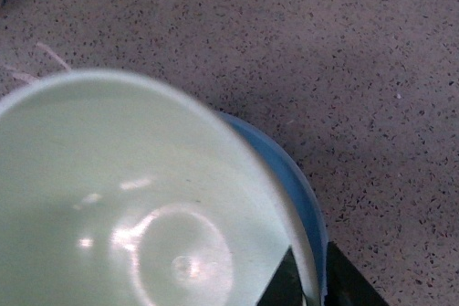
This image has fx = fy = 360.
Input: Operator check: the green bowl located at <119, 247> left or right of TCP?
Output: left
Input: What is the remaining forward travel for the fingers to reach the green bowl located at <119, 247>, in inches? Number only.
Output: 1.6
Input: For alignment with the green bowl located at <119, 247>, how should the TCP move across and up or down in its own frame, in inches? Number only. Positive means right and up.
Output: [-2.9, -1.4]
